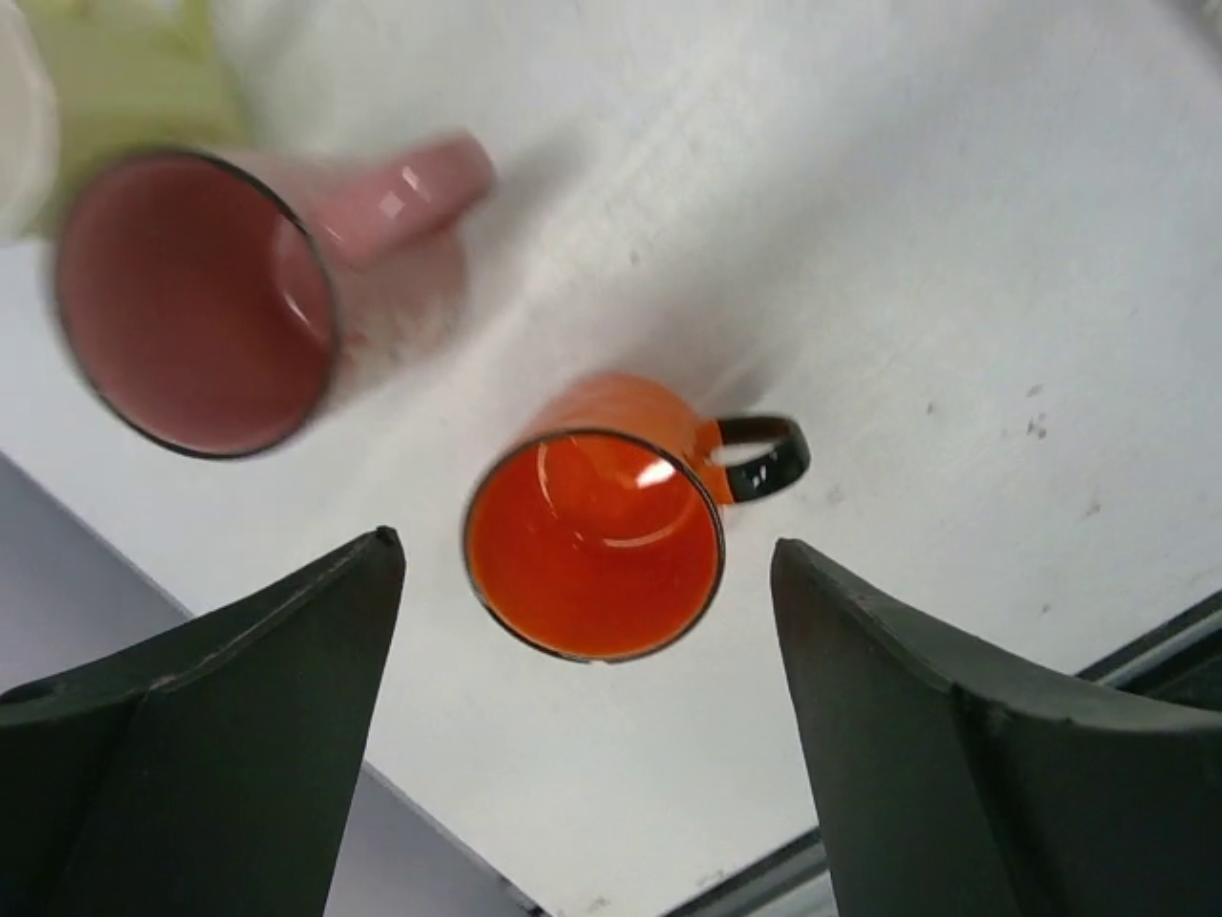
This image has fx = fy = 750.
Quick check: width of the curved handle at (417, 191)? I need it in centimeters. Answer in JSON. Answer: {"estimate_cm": 2.0}
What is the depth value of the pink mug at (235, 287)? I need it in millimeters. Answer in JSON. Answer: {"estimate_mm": 270}
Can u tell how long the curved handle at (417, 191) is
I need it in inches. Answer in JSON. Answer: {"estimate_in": 2.1}
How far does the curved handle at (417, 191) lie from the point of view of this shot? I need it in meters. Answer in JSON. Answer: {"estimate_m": 0.201}
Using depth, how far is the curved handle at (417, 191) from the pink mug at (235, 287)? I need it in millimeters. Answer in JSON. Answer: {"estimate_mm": 109}
